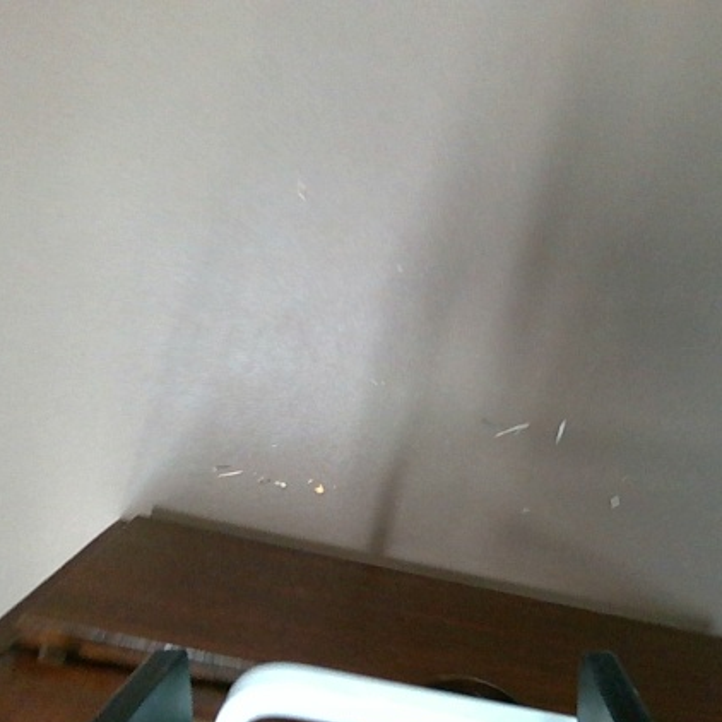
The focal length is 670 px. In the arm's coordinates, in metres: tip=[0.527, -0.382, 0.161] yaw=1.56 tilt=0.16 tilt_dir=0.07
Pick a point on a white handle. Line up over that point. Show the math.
White handle: pixel (387, 710)
Going straight down, the gripper lands at: (400, 462)
Gap right in the image ~ 0.000 m
Gap up in the image ~ -0.022 m
Image right, in the arm's axes = (cos(yaw), sin(yaw)) = (cos(1.56), sin(1.56)) = (0.011, 1.000)
Image up, in the arm's axes = (-sin(yaw), cos(yaw)) = (-1.000, 0.011)
Move = gap right * image right + gap up * image up = 0.000 * (0.011, 1.000) + (-0.022) * (-1.000, 0.011) = (0.022, 0.000) m
Target = tip + move = (0.527, -0.382) + (0.022, 0.000) = (0.549, -0.382) m
Length of the move = sqrt(0.022**2 + 0.000**2) = 0.022 m
Lined up before moving (within 0.02 m)? 0.022 >= 0.02, so no
